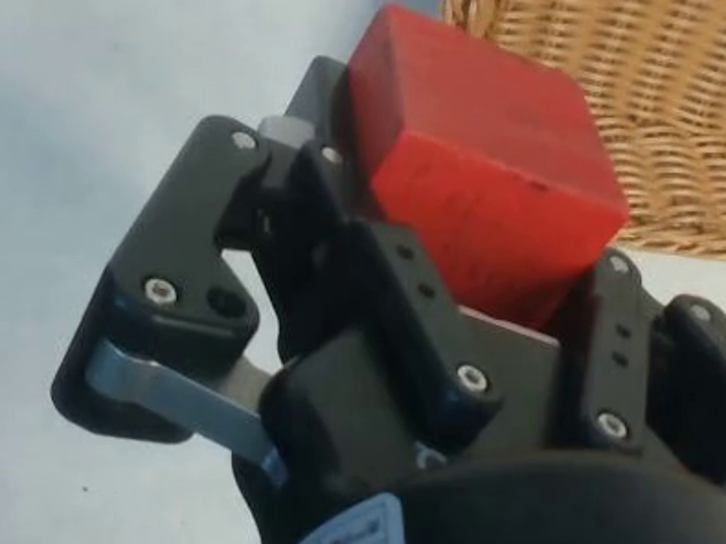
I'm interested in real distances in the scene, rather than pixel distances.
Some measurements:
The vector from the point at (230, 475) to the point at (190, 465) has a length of 2.5 cm.
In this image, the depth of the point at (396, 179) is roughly 18.1 cm.
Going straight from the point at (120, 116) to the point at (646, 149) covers 22.8 cm.
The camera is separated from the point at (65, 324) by 57.1 cm.
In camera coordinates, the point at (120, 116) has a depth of 49.3 cm.
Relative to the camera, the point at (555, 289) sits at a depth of 19.5 cm.
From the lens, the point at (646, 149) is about 48.8 cm away.
